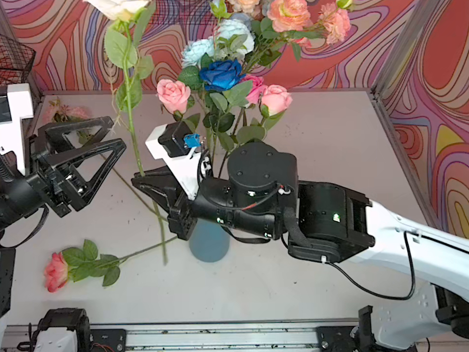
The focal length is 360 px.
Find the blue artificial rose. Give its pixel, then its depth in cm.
(226, 84), 58.8 cm
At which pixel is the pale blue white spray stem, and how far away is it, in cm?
(231, 37), 63.6 cm
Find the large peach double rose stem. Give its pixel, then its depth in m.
(289, 19), 0.671 m
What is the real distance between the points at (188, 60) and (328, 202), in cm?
35.1
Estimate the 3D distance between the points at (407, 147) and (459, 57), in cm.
33.8
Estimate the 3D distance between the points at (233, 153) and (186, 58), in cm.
30.4
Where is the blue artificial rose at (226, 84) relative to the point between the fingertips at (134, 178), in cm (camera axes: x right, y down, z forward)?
13.8, -14.1, 8.2
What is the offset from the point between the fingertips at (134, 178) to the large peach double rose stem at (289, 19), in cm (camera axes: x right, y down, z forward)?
26.4, -27.4, 16.4
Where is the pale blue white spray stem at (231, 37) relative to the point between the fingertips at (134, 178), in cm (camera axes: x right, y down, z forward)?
15.1, -23.1, 13.0
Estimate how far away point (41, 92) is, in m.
1.258
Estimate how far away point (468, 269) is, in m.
0.393
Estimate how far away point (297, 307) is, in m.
0.798
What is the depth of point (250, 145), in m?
0.384
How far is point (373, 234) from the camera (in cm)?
38.8
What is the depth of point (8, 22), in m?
1.044
